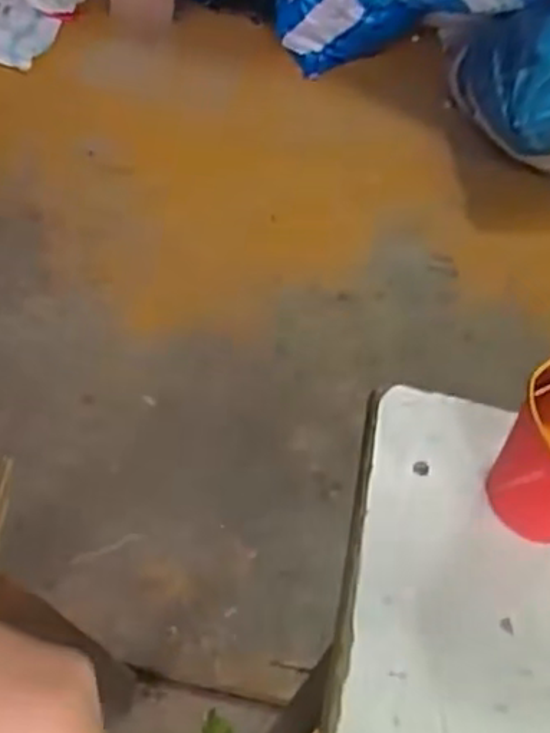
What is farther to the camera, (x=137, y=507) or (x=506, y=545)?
(x=137, y=507)

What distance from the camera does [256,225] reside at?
153.5cm

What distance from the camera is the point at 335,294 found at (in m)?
1.494

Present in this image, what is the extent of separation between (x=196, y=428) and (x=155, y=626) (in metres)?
0.309

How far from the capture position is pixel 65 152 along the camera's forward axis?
5.209ft

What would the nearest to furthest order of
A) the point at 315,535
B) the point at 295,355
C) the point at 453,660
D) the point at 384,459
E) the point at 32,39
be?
1. the point at 453,660
2. the point at 384,459
3. the point at 315,535
4. the point at 295,355
5. the point at 32,39

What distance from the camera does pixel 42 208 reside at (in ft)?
4.983

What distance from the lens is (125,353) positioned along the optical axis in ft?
4.443

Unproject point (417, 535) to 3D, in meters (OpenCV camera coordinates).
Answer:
(0.072, 0.087, 0.446)

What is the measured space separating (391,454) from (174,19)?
1.634 metres

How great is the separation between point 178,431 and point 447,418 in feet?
2.813

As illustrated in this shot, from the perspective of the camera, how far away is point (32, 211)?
4.982ft

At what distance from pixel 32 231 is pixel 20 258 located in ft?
0.182

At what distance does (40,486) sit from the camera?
1.257 metres

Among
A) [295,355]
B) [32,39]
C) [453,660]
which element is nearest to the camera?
[453,660]

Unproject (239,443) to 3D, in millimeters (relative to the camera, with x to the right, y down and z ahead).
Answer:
(-57, 119, 1305)

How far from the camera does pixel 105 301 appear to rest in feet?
4.811

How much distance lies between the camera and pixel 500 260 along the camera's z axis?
1577 millimetres

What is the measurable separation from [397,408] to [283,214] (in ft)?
3.644

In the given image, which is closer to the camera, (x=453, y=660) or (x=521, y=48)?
(x=453, y=660)

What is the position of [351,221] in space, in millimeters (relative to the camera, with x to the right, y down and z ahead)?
(136, -266, 1567)

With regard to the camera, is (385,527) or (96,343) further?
(96,343)

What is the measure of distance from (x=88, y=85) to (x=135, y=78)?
101 millimetres
